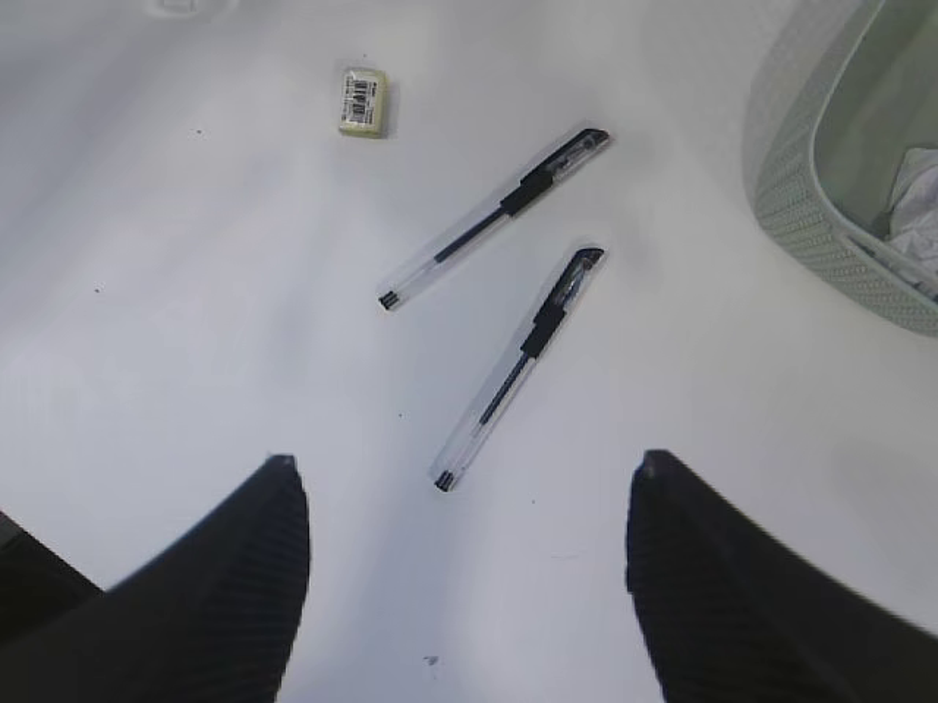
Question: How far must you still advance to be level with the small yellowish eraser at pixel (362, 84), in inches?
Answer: Around 11.9 in to go.

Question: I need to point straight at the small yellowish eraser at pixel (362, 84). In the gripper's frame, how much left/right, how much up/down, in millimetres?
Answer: Aligning the claw with the small yellowish eraser at pixel (362, 84) in the tool frame takes 48 mm left and 31 mm up.

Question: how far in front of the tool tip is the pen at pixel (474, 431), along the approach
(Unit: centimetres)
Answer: About 22.0 cm.

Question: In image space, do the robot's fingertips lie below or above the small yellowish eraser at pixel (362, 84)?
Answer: The robot's fingertips appear below the small yellowish eraser at pixel (362, 84) in the image.

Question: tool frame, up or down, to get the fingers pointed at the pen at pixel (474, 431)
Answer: For pointing at the pen at pixel (474, 431), the required vertical shift in the gripper's frame is down.

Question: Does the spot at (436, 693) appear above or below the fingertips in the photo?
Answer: The spot at (436, 693) appears below the fingertips in the photo.

